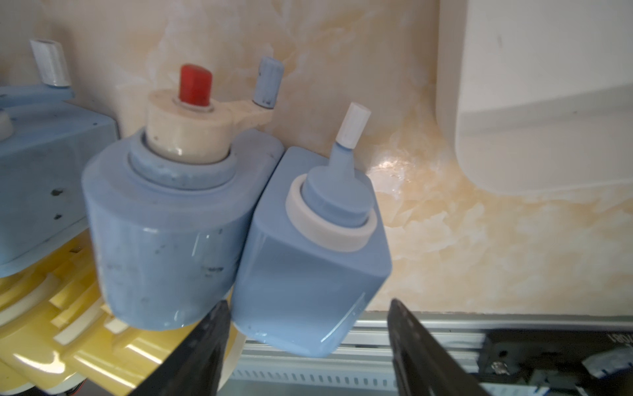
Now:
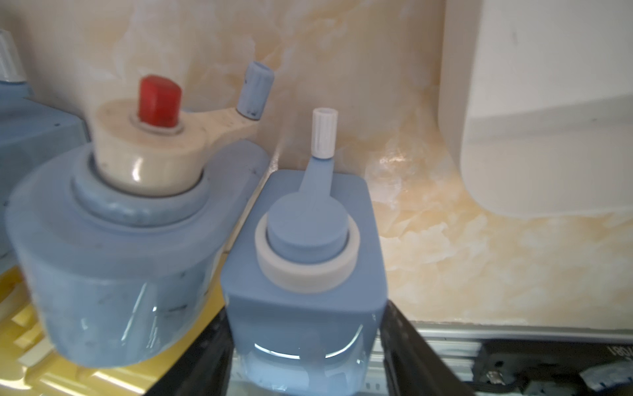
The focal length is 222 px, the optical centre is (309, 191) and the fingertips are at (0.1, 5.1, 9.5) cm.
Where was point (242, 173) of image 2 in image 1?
[261, 155]
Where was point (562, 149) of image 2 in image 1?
[549, 138]
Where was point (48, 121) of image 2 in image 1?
[87, 121]
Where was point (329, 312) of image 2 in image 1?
[347, 269]
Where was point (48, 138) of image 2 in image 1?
[89, 136]
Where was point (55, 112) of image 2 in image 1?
[92, 113]
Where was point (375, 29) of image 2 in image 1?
[379, 36]
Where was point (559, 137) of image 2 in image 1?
[546, 128]
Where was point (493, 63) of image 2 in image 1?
[482, 63]
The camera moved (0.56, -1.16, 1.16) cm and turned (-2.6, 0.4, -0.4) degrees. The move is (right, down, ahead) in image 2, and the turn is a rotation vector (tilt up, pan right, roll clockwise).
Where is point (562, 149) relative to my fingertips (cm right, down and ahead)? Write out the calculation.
In image 1: (549, 138)
Lens distortion: small
Corrected for the turn = (549, 138) rotated by (2.6, -0.4, 0.4) degrees = (549, 129)
Shift in y = 129 - 149 = -20 px
Pixels from centre = 129 - 191 = -62 px
Depth = (focal length * move down - pixels from centre * move ahead) / shift = (222 * (-1.16) - (-62) * 1.16) / (-20) = (-257.52 - (-71.92)) / (-20) = -185.6 / (-20) = 9.3 cm
Right of the camera ≈ 10.7 cm
Down from the camera ≈ -1.6 cm
Offset = (right, down, depth) - fingertips = (10.7, -1.6, 9.3) - (0.1, 5.1, 9.5) = (10.6, -6.7, -0.2) cm
Would the fingertips close on that exact spot? no
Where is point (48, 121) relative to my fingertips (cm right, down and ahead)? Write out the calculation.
In image 1: (87, 121)
Lens distortion: small
Corrected for the turn = (87, 121) rotated by (2.6, -0.4, 0.4) degrees = (81, 108)
Shift in x = 81 - 48 = 33 px
Pixels from centre = 81 - 309 = -228 px
Depth = (focal length * move right - pixels from centre * move ahead) / shift = (222 * 0.56 - (-228) * 1.16) / 33 = (124.32 - (-264.48)) / 33 = 388.8 / 33 = 11.8 cm
Right of the camera ≈ -14.0 cm
Down from the camera ≈ -3.5 cm
Offset = (right, down, depth) - fingertips = (-14.0, -3.5, 11.8) - (0.1, 5.1, 9.5) = (-14.1, -8.6, 2.3) cm
Would the fingertips close on that exact spot? no
